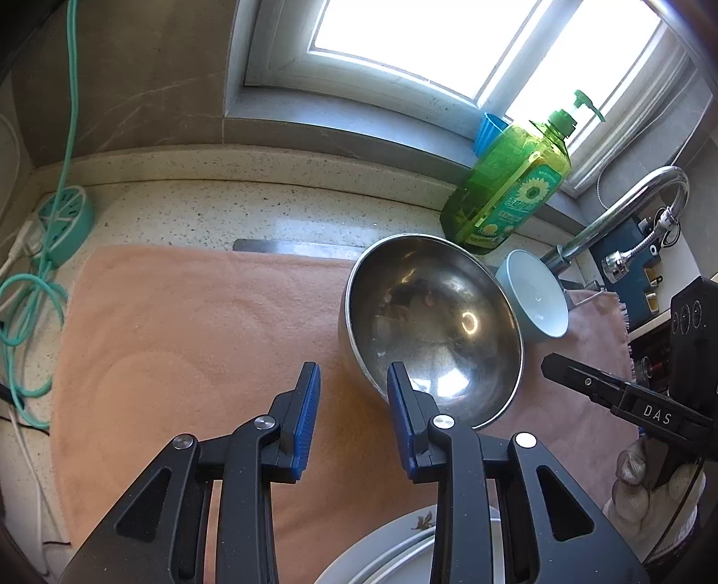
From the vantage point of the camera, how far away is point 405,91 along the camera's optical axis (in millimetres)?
328

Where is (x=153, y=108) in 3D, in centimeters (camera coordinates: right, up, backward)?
(-22.6, 21.4, -19.2)

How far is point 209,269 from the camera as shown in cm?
21.1

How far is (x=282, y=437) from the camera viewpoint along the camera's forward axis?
0.074m

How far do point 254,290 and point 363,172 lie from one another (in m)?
0.210

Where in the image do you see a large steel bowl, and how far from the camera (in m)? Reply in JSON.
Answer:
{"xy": [430, 319], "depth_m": 0.204}

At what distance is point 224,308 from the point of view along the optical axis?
20.1 centimetres

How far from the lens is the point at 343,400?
19.7 centimetres

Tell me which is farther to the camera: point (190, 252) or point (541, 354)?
point (541, 354)

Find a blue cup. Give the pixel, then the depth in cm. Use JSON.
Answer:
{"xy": [491, 130], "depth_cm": 32.7}

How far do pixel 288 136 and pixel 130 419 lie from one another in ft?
1.056

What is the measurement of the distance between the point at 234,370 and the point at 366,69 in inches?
16.09

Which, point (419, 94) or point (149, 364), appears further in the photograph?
point (419, 94)

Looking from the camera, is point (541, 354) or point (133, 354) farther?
point (541, 354)

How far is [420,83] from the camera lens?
0.319m

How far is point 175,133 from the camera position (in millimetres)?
232

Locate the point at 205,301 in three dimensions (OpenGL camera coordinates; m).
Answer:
(-0.118, -0.002, -0.198)

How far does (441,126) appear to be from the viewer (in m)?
0.384

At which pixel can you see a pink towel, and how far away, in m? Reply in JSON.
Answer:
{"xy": [188, 341], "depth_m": 0.179}

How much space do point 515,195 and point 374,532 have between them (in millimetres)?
351
